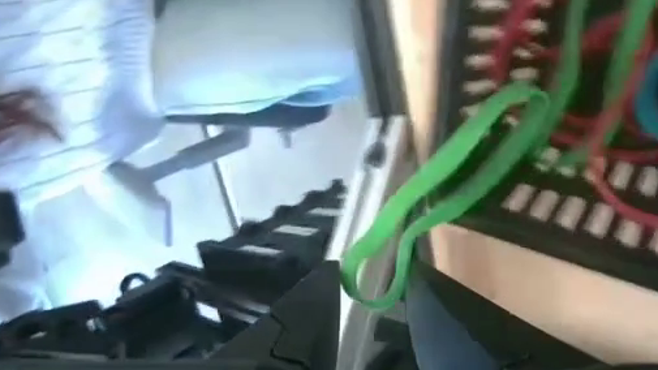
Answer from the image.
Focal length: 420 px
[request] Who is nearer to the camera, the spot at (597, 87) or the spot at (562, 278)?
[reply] the spot at (597, 87)
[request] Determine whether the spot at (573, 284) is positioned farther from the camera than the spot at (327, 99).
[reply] no
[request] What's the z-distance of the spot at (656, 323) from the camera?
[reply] approximately 5.5 inches
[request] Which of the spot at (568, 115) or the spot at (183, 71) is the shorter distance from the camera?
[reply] the spot at (568, 115)
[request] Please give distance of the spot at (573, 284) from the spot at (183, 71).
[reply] approximately 22.8 inches
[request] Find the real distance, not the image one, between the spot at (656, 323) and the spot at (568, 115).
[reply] approximately 3.1 inches
